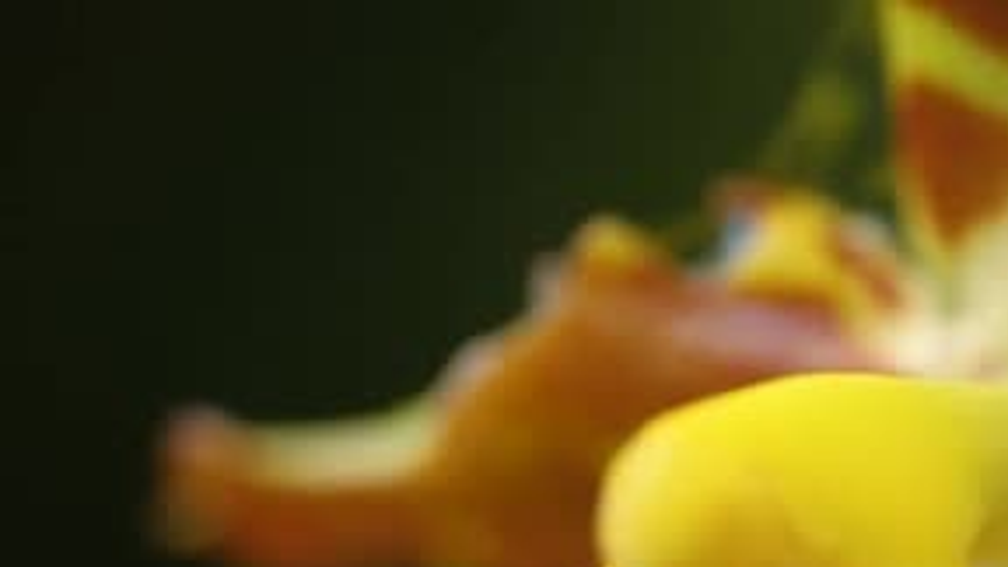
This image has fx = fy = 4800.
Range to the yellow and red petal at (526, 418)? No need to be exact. 76 millimetres
